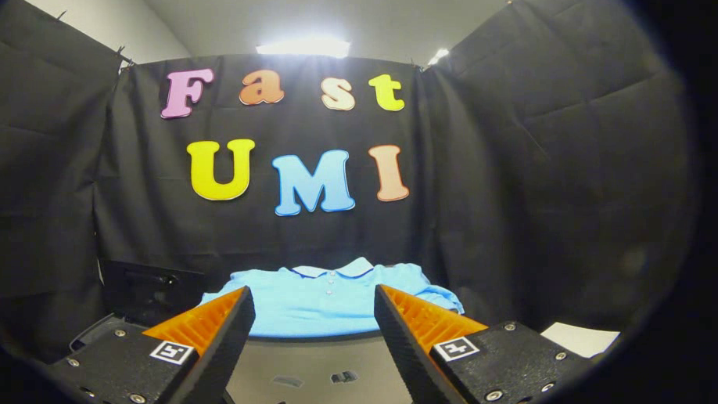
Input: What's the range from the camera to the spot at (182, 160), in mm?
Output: Somewhere near 988 millimetres.
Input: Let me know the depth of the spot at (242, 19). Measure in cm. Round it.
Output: Maybe 194 centimetres.
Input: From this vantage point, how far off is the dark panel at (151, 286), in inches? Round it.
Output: Close to 18 inches.
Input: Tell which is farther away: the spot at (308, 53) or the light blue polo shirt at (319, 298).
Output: Looks like the spot at (308, 53).
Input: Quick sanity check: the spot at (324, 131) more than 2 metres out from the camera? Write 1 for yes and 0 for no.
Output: 0
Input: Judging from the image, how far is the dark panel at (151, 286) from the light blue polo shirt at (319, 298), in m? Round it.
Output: My estimate is 0.47 metres.
